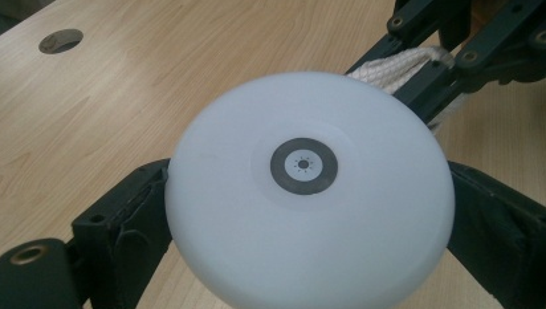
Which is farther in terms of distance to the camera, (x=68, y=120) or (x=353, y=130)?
(x=68, y=120)

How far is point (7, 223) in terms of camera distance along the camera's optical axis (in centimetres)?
20.4

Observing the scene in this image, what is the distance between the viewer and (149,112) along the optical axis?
10.29 inches

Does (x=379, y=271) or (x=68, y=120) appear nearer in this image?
(x=379, y=271)

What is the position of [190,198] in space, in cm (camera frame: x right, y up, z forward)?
(-2.2, -1.2, 7.5)

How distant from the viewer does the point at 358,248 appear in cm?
6.5

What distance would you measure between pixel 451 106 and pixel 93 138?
263 millimetres

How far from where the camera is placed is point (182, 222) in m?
0.073

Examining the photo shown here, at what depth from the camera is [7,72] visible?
0.304 m

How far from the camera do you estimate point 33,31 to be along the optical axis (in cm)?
34.8

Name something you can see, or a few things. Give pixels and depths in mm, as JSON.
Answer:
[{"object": "cylinder", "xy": [308, 190], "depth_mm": 73}, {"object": "cloth", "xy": [399, 62], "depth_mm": 126}]

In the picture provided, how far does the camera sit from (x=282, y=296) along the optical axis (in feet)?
0.200

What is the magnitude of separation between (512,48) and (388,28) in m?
0.049

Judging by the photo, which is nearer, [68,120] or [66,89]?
[68,120]

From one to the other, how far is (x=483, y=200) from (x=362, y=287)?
3.7 cm

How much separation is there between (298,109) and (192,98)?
20.5 centimetres

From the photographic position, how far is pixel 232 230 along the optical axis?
6.9cm

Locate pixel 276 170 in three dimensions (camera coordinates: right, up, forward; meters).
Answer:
(0.001, -0.004, 0.076)
